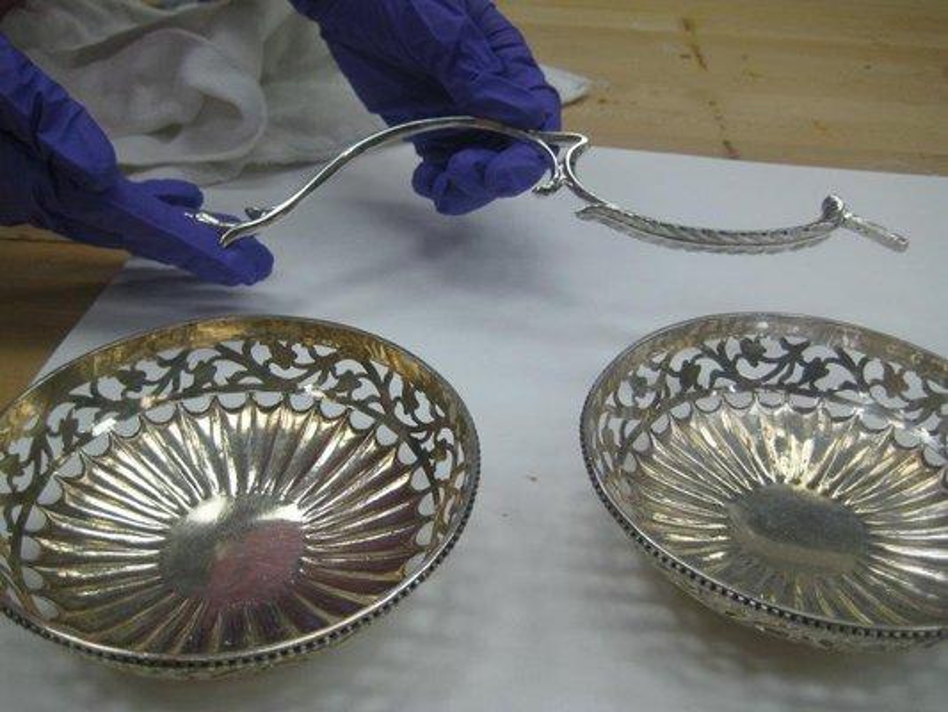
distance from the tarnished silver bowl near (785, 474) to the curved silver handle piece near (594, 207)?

around 10.1 centimetres

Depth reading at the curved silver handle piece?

around 44.6 centimetres

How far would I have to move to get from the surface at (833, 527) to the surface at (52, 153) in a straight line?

around 26.7 centimetres

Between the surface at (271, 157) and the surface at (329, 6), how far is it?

around 7.5 centimetres

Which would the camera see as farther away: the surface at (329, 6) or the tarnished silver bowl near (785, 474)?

the surface at (329, 6)

